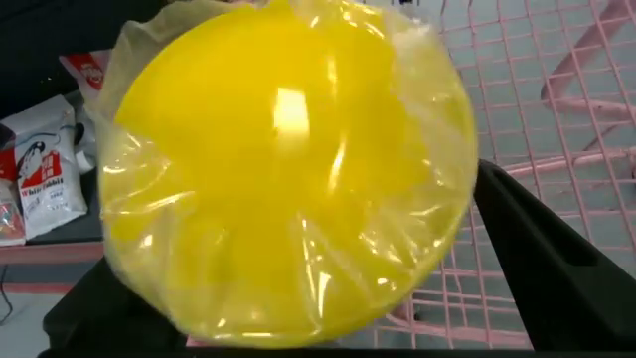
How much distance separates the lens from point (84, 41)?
51.1 cm

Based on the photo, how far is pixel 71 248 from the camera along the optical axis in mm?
533

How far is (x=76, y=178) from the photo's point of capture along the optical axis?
525 millimetres

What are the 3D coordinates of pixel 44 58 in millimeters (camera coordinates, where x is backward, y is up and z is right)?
(-551, 204, -461)

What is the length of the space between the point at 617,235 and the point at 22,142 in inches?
48.48

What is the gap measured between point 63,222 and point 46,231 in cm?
4.2

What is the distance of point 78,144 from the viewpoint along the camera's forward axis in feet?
1.779

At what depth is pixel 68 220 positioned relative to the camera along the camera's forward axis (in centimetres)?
52.1

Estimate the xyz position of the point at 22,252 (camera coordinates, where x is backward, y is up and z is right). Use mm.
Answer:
(-566, -126, -510)

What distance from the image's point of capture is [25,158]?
546 mm

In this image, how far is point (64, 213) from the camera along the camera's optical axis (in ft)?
1.705

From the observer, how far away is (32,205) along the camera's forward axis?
0.535m

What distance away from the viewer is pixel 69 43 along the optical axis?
1.695 feet

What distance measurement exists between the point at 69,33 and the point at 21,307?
3.711 feet

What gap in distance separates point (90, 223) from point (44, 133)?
0.600 feet

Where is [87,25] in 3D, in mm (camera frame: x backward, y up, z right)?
(-481, 226, -338)
